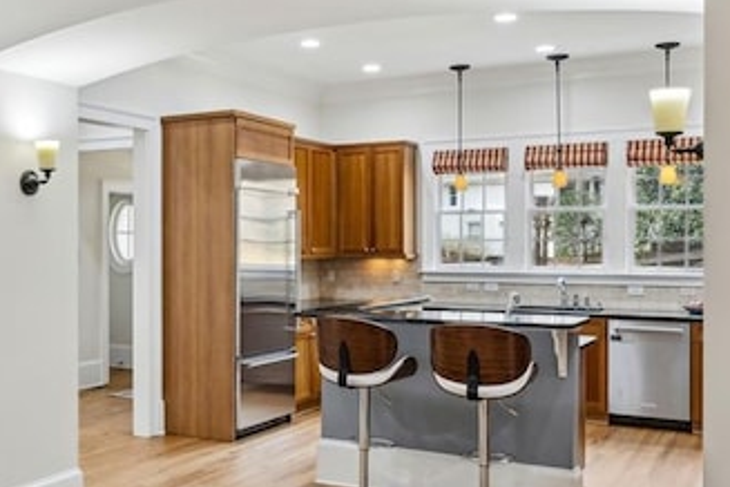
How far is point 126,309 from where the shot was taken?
31.5 feet

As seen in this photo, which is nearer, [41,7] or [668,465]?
[41,7]

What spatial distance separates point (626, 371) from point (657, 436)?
1.93 ft

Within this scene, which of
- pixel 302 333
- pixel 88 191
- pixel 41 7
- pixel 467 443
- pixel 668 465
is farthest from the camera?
pixel 88 191

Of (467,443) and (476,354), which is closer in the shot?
(476,354)

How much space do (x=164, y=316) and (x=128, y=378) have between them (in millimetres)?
2997

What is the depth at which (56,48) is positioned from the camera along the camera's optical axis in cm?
395

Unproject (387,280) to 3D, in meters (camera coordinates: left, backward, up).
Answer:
(-0.21, -8.60, -0.38)

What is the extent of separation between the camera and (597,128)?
25.7ft

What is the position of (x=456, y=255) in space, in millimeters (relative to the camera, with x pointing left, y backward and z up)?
(-876, -8411, -129)

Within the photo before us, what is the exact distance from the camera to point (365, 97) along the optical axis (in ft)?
28.5

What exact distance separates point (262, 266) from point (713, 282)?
447cm

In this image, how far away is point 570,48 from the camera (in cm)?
730

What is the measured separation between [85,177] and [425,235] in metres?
3.81

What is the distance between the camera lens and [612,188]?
7.82 meters

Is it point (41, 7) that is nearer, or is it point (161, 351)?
point (41, 7)

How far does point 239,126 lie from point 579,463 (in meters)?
3.46

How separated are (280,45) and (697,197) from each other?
3.81 meters

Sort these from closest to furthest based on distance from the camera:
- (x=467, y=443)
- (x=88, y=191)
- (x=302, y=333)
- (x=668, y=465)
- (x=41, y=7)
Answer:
1. (x=41, y=7)
2. (x=467, y=443)
3. (x=668, y=465)
4. (x=302, y=333)
5. (x=88, y=191)

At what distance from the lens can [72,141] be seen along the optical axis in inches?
176

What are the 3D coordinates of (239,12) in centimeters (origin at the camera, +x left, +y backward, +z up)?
(56, -374, 101)

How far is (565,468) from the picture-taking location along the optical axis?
470cm

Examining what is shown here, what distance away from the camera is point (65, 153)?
14.5 feet
